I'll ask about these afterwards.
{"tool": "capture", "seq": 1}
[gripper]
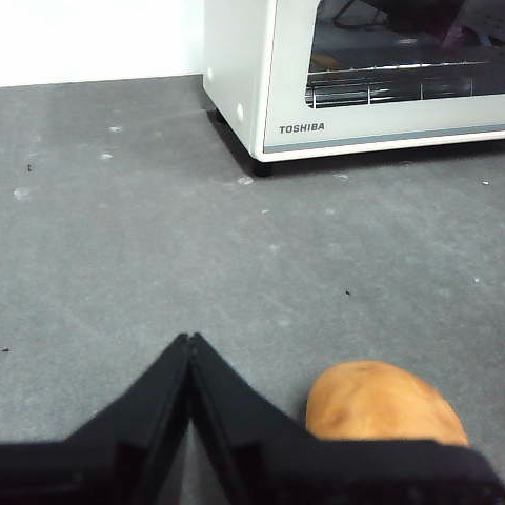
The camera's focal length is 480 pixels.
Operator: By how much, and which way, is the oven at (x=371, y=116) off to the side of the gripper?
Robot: Right 0.158 metres.
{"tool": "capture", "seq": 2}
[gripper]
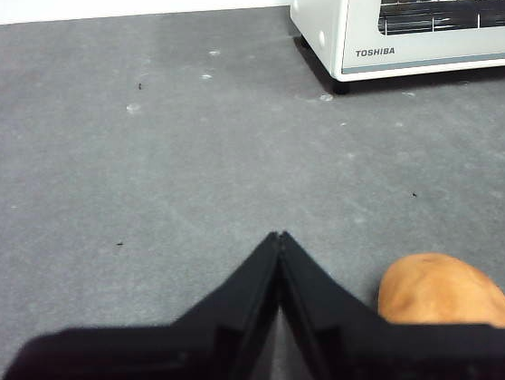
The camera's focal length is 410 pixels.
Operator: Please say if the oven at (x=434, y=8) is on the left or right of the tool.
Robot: Right.
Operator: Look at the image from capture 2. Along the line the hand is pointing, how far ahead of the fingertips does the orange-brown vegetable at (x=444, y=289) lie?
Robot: 0.046 metres.
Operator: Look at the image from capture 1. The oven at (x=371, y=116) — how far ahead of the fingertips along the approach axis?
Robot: 0.330 metres.
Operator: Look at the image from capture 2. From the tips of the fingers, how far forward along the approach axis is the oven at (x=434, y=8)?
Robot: 0.320 metres.
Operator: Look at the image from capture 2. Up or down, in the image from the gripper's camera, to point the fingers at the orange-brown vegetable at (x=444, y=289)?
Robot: Down.
